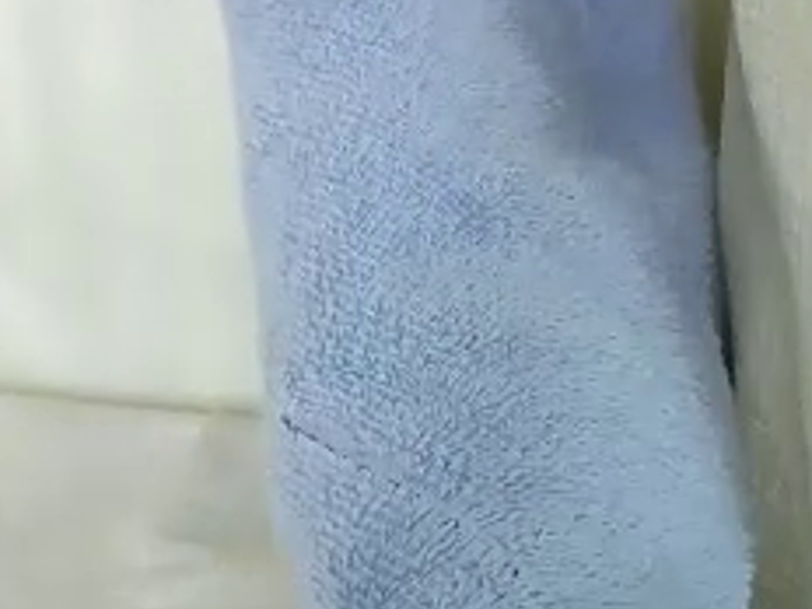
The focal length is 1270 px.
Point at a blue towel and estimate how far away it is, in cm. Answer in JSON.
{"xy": [488, 372], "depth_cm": 16.4}
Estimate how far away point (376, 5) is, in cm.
19.6
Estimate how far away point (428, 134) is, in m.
0.18
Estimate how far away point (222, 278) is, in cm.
30.1
